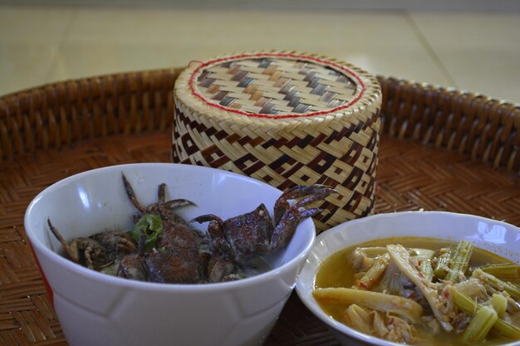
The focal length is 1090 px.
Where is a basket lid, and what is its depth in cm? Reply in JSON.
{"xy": [275, 85], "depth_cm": 72.0}
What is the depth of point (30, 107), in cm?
82.8
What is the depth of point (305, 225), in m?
0.616
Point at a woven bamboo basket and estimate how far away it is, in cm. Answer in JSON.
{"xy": [283, 124], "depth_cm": 65.8}
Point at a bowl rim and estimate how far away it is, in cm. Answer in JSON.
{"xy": [154, 285], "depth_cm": 54.6}
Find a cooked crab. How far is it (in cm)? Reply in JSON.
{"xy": [259, 229], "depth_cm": 62.7}
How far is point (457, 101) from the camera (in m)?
0.859
